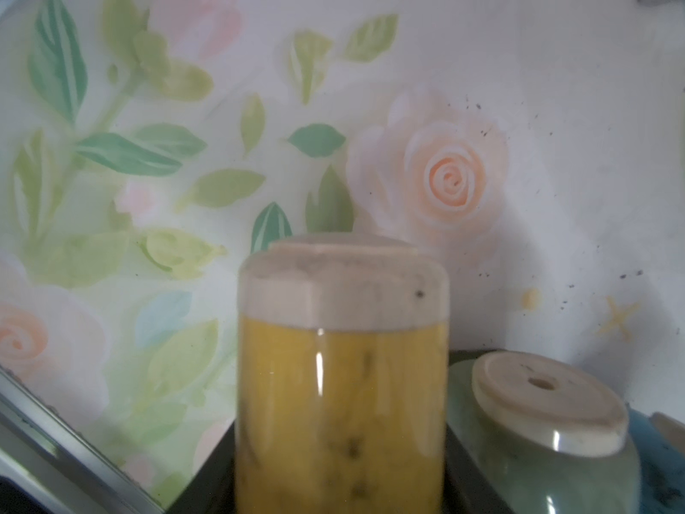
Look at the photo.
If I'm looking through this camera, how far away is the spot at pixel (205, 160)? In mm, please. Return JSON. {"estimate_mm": 145}
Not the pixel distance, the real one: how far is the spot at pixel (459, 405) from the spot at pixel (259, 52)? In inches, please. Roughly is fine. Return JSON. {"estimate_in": 7}
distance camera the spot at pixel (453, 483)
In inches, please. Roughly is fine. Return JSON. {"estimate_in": 3}
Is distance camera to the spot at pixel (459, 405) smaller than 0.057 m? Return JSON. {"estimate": false}
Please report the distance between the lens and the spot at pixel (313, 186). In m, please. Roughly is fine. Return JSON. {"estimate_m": 0.15}
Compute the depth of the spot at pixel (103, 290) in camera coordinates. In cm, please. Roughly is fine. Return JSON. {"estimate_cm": 15}
